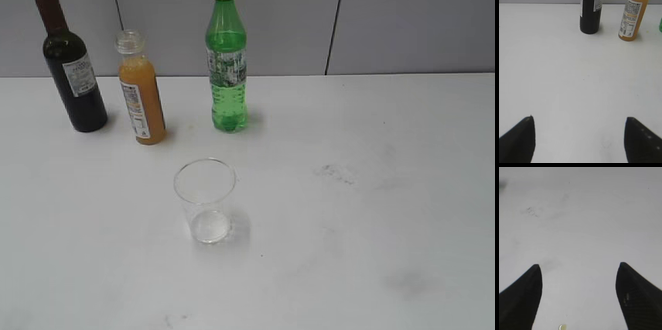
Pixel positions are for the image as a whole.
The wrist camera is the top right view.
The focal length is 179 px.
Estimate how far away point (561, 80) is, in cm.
43.3
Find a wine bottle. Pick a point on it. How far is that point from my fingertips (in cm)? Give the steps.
Where the fingertips would meet: at (579, 131), depth ≈ 12.0 cm
Wine bottle: at (590, 15), depth ≈ 50.5 cm
Ahead = object depth − fingertip depth = 50.5 − 12.0 = 38.5 cm
Right of the fingertips ≈ 3.7 cm
Down from the fingertips ≈ -22.0 cm
Straight-line distance = √(ahead² + right² + down²) = √(38.5² + 3.7² + (-22.0)²) = 44.5 cm
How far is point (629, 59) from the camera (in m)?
0.48
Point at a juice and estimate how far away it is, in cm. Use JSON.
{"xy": [632, 18], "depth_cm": 47.3}
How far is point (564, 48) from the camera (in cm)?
50.8
